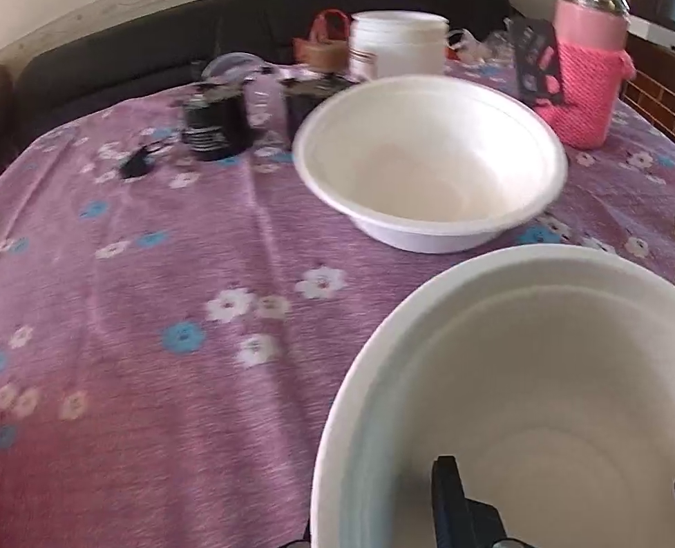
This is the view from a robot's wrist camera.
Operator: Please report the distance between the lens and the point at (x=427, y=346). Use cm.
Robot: 11.2 cm.
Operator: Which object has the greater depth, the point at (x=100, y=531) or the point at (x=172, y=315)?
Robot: The point at (x=172, y=315).
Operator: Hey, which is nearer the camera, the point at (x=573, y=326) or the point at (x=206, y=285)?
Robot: The point at (x=573, y=326).
